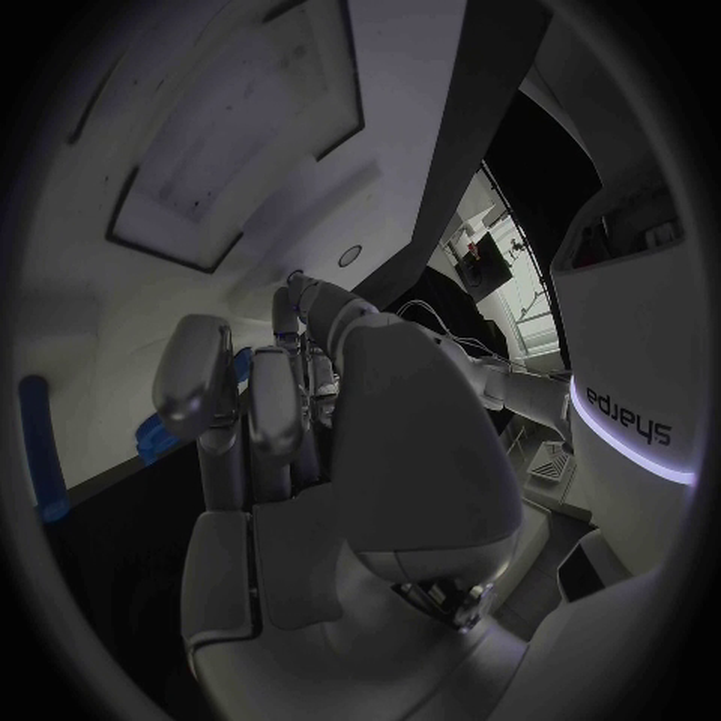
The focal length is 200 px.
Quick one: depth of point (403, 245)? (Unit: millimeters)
Point (403, 245) sits about 232 millimeters away.
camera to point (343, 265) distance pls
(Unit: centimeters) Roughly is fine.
16 centimeters or so.
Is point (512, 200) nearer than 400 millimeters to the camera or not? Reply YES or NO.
NO.
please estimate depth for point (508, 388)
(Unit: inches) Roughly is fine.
17 inches.
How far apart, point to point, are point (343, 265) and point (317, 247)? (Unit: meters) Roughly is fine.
Around 0.05 meters.
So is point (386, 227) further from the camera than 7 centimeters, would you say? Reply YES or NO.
YES.
